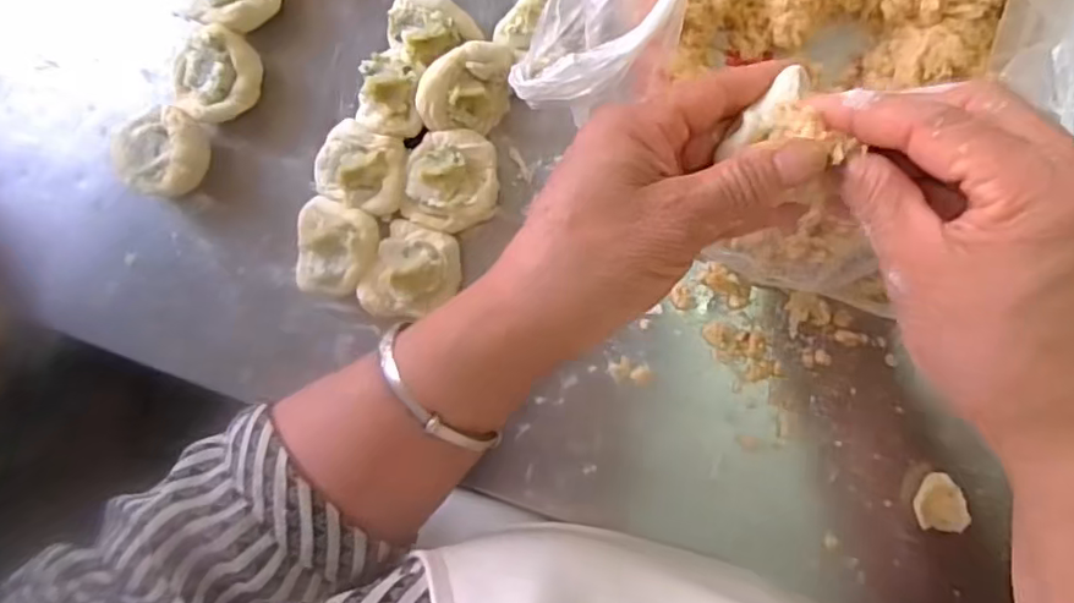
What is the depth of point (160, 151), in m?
0.378
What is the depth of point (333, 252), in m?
0.364
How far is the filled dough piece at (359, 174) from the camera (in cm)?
38.2
